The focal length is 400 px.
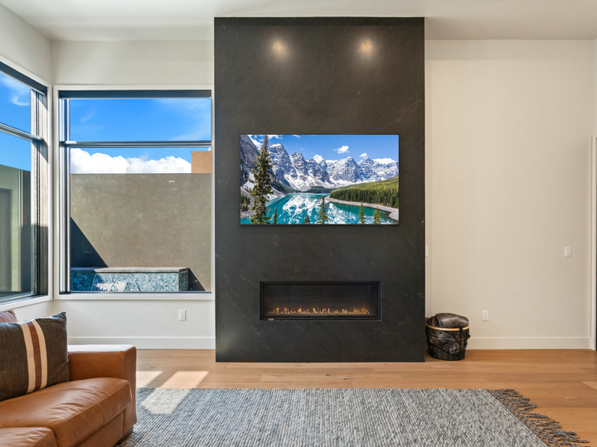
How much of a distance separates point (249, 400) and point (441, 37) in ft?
12.7

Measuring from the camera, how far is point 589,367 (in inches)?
132

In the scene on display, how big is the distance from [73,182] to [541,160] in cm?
490

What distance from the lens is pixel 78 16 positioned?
393 cm

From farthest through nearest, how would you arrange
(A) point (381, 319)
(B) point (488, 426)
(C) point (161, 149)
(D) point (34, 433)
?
(C) point (161, 149)
(A) point (381, 319)
(B) point (488, 426)
(D) point (34, 433)

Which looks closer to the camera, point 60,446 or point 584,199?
point 60,446

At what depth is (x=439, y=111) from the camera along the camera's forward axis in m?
4.12

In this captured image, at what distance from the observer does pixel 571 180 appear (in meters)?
4.05

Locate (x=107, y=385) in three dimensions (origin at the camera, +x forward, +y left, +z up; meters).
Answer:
(2.12, 0.99, -0.85)

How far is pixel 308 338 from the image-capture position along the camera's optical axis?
3742mm

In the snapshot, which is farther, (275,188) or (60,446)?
(275,188)

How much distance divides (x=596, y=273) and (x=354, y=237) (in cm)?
257

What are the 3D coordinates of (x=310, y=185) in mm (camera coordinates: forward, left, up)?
(3812, -123, 353)

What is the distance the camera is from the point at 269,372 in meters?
3.44

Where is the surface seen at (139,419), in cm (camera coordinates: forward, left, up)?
(257, 100, -125)

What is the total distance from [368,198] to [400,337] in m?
1.34

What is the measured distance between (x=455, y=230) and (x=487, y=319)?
994mm

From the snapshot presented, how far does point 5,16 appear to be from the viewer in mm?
3776

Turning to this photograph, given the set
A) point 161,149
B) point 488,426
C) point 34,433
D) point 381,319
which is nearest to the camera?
point 34,433

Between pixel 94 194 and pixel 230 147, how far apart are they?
1661mm

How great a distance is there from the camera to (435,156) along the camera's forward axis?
161 inches

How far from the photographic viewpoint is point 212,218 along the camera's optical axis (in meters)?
4.27

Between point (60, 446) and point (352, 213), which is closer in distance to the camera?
point (60, 446)
